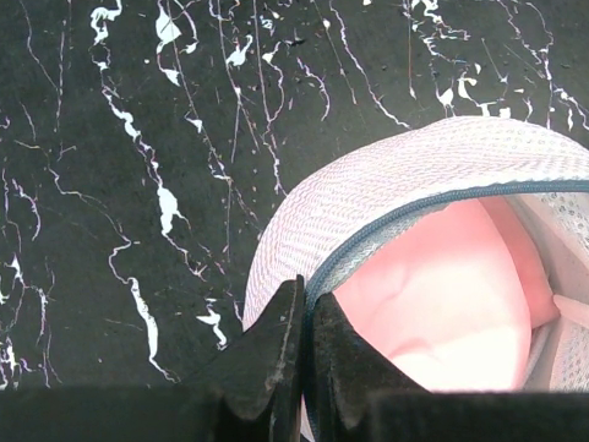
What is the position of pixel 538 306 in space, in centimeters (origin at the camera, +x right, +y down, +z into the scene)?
(11.1, 3.9, 23.5)

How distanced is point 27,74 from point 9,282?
0.423 feet

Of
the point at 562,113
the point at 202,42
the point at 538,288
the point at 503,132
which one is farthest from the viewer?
the point at 202,42

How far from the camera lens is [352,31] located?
1.014ft

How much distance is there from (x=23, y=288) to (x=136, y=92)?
13.7 centimetres

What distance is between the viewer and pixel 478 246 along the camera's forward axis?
243 mm

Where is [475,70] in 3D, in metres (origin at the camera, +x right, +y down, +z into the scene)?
(0.103, -0.086, 0.298)

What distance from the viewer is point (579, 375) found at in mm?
203

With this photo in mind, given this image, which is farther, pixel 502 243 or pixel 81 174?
pixel 81 174

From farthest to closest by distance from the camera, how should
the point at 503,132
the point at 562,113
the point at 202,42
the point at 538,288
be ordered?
the point at 202,42, the point at 562,113, the point at 538,288, the point at 503,132

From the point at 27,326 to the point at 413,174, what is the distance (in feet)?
0.87

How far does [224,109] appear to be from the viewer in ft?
1.04

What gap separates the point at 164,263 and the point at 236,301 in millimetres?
49

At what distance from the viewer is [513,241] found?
233 mm

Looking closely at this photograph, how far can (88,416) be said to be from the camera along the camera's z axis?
1.31 inches

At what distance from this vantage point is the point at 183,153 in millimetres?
317

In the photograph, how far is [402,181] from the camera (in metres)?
0.16

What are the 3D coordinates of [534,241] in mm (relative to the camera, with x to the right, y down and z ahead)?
(102, 9, 219)

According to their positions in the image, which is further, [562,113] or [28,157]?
[28,157]

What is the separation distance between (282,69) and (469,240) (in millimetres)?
149

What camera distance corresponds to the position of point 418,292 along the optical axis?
0.824ft

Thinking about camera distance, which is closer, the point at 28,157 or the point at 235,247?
the point at 235,247
